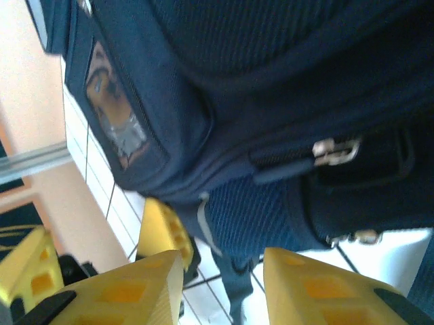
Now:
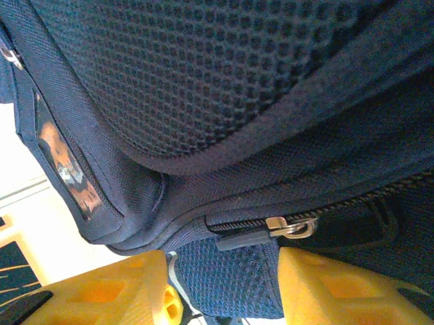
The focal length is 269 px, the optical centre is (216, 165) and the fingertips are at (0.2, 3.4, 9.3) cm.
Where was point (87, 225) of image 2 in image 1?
[123, 173]
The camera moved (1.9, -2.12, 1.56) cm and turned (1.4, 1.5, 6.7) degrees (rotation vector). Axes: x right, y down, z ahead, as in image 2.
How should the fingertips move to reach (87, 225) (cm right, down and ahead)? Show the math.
Match in image 1: (123, 173)
Lens distortion: small
With the camera's turn undone = (123, 173) rotated by (-1.4, -1.5, -6.7) degrees = (117, 191)
Shift in y = 191 - 225 = -34 px
Pixels from centre = 191 - 165 = 26 px
Depth = (focal length * move down - pixels from centre * move ahead) / shift = (269 * (-2.12) - 26 * 1.56) / (-34) = (-570.28 - 40.56) / (-34) = -610.84 / (-34) = 18.0 cm
Right of the camera: about -8.8 cm
Down from the camera: about 4.0 cm
From the fingertips = (right, down, depth) - fingertips = (-8.8, 4.0, 18.0) - (0.2, 3.4, 9.3) = (-9.0, 0.6, 8.7) cm
If I closed now, would that point be between the fingertips? no
